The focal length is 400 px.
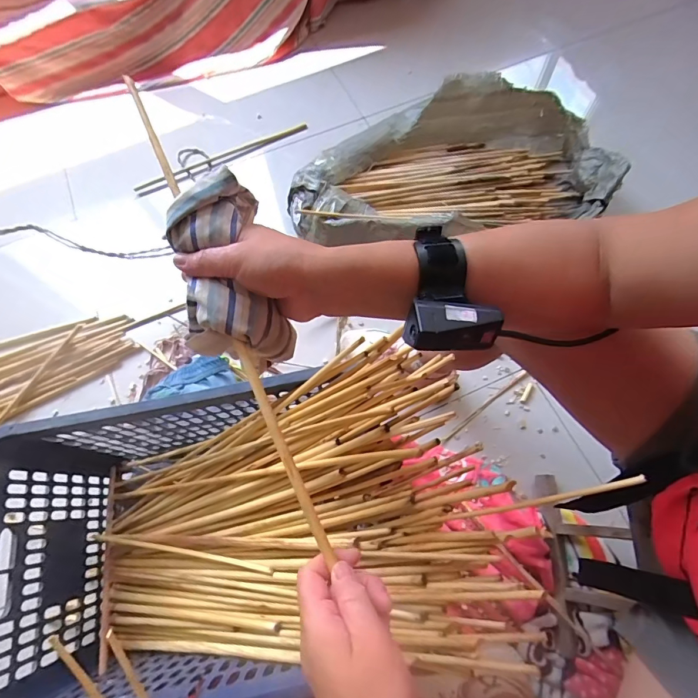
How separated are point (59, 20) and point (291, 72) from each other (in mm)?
613

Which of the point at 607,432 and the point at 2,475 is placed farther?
the point at 2,475

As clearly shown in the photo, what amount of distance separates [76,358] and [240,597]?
0.633m

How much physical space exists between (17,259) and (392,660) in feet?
4.038

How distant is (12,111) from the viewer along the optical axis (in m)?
1.165

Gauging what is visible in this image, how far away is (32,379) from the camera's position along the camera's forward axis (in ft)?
2.780

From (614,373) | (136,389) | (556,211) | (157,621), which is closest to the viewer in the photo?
(614,373)

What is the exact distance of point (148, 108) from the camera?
1236mm

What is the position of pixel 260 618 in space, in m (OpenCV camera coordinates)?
(-0.107, 0.328, 0.484)

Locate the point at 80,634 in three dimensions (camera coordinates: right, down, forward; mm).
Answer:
(-384, 410, 572)

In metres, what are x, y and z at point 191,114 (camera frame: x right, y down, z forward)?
(-0.486, -0.721, 1.228)

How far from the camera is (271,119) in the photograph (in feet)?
3.761

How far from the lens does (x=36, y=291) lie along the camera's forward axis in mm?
1074

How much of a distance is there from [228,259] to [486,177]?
846 millimetres

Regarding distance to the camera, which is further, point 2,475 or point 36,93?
point 36,93

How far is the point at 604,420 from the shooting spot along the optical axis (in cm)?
43.4

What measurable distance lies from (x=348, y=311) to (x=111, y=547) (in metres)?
0.611

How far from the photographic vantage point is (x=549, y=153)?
1.028m

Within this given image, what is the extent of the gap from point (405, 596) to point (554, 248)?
1.166 feet

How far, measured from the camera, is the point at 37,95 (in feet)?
3.738

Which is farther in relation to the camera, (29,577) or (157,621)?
(157,621)

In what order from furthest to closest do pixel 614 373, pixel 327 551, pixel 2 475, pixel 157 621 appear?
pixel 157 621 > pixel 2 475 > pixel 614 373 > pixel 327 551

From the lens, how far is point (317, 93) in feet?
3.627
